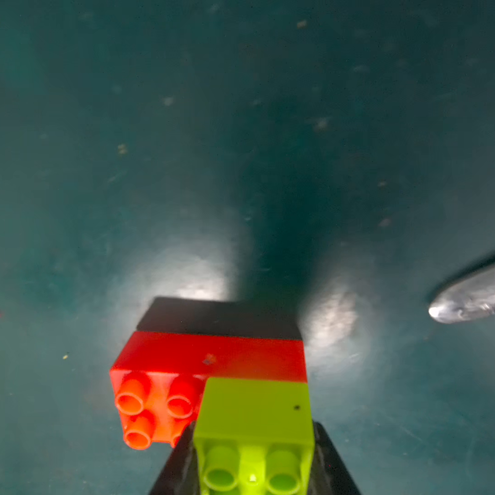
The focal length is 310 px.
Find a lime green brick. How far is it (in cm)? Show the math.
Location: (255, 434)
Edges: (196, 450), (311, 458)
Apparent size = √((311 − 196)² + (458 − 450)²) = 115 px
Physical size ≈ 3.0 cm
Depth = focal length × physical size ÷ apparent size = 310 × 3.0 ÷ 115 = 8.1 cm
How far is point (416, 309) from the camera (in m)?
0.10
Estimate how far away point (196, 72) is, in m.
0.08
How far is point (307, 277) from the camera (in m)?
0.10
